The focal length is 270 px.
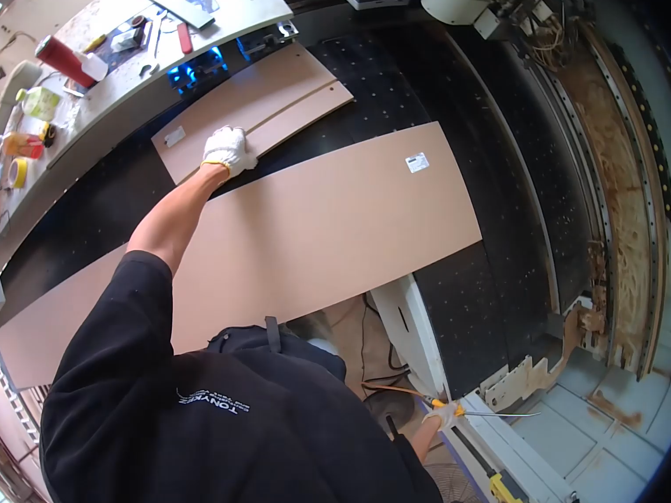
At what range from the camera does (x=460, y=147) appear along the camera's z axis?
0.674 meters

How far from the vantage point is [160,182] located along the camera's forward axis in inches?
23.73

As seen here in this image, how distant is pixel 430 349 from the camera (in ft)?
2.386

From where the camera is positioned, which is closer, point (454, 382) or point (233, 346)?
point (233, 346)

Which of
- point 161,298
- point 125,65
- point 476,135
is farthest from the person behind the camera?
point 476,135

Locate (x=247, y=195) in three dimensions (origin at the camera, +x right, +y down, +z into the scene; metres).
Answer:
(-0.213, -0.137, 0.629)

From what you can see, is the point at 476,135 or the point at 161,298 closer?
the point at 161,298

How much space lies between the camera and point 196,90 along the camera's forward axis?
600 mm

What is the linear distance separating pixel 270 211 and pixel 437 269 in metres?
0.459

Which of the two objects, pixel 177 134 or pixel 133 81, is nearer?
pixel 133 81

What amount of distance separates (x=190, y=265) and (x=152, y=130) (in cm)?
40.8

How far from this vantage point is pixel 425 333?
723mm

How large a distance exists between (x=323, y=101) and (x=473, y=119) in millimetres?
464

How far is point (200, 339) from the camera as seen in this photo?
574 mm

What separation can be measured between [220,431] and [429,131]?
0.769 meters

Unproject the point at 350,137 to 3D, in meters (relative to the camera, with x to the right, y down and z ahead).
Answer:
(0.046, -0.295, 0.658)

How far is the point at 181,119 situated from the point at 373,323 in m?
1.360

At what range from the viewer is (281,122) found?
0.603 meters

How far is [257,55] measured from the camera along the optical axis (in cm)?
61.6

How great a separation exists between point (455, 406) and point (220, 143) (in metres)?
0.957

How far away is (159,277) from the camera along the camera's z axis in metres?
0.253

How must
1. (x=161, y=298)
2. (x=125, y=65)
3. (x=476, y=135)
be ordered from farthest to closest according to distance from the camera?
(x=476, y=135) → (x=125, y=65) → (x=161, y=298)

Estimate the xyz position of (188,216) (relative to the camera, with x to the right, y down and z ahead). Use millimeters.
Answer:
(-224, -55, 368)
